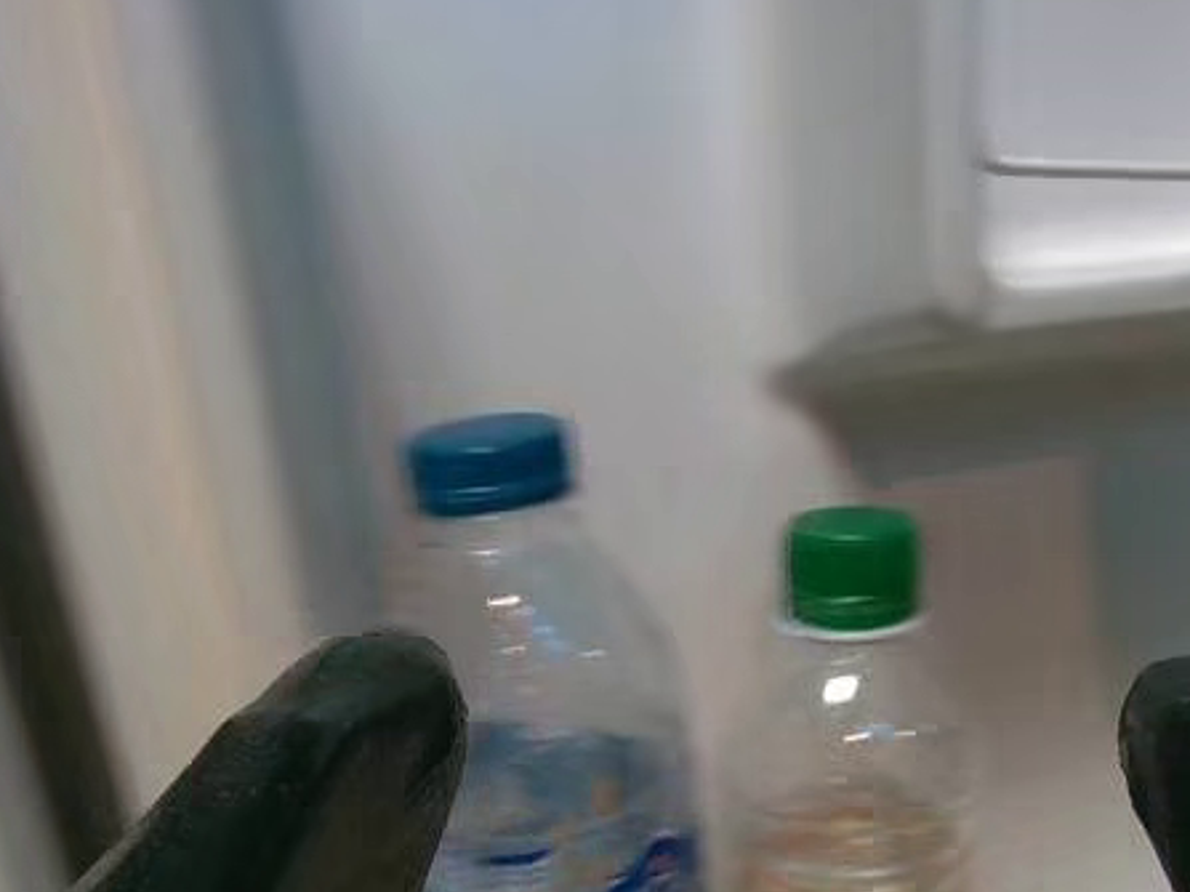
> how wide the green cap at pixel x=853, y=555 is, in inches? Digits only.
1.0
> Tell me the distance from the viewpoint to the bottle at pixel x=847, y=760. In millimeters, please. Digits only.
239
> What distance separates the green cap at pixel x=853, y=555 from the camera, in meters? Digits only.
0.221
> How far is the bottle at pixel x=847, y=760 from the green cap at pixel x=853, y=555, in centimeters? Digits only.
4.8
